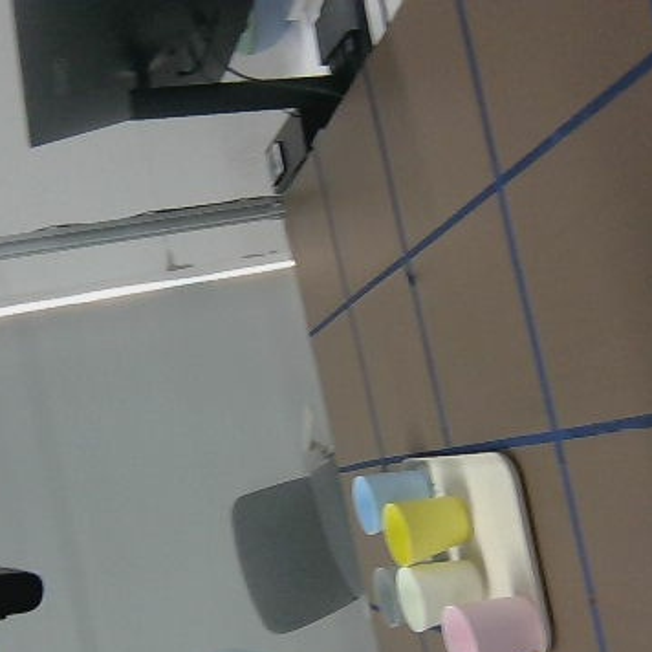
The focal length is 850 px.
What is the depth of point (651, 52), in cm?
56.3
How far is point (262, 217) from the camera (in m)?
1.48
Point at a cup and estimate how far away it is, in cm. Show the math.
Pixel: (491, 632)
Opposite edges: (446, 647), (539, 616)
Span in the image = √((539 - 446)² + (647 - 616)²) = 98 px
Physical span ≈ 10.4 cm
Depth = focal length · physical span / span in the image = 850 · 10.4 / 98 = 90.2 cm
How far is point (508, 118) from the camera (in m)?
0.74
